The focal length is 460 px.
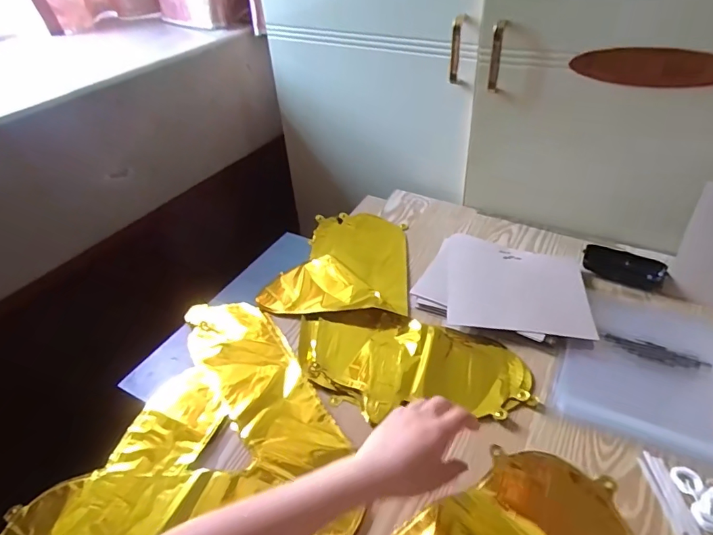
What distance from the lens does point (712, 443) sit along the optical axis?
51.3 centimetres

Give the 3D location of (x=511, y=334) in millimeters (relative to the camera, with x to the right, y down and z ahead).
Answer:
(212, 92, 639)

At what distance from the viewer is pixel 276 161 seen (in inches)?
53.95

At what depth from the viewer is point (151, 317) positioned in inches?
46.76

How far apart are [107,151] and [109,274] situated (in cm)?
27.9

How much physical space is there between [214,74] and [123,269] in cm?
48.9

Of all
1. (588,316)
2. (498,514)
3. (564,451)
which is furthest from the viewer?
(588,316)

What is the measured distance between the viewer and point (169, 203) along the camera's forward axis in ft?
3.533

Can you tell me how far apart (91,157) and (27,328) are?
1.192 feet

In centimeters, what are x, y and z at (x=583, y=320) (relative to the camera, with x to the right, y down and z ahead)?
(31.1, 7.3, 64.1)

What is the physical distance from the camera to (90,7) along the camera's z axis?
1.422 m

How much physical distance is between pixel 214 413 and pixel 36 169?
53.1 cm

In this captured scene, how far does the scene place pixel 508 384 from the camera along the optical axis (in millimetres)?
579

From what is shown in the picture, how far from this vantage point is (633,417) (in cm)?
54.5

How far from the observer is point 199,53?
38.70 inches

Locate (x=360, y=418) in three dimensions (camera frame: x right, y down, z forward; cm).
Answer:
(0.4, 18.2, 55.7)

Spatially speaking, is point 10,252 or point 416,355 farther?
point 10,252

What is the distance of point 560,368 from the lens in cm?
59.4

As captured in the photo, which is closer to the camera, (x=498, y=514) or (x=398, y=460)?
(x=398, y=460)

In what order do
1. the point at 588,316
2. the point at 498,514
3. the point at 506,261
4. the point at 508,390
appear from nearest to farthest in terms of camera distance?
the point at 498,514, the point at 508,390, the point at 588,316, the point at 506,261

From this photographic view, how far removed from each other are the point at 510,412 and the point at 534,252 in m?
0.315

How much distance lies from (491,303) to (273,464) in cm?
36.8

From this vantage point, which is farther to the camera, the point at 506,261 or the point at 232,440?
the point at 506,261
